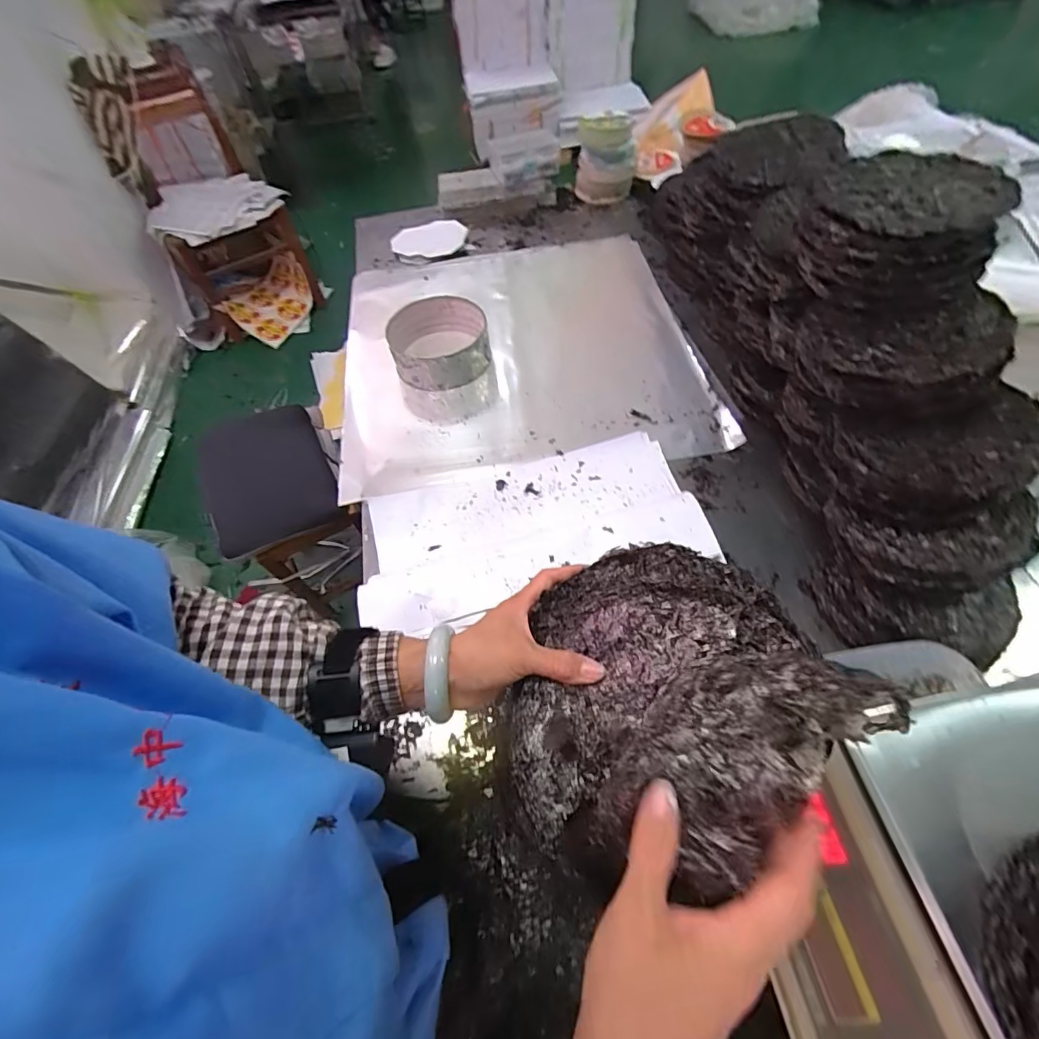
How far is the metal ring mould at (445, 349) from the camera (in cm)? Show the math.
Edges: (385, 339), (489, 339)
Physical size: about 22.0 cm
Size in the image = 489 - 385 = 104 px
Focal length: about 500 px
Depth = focal length * physical size / size in the image = 500 * 22.0 / 104 = 105.8 cm
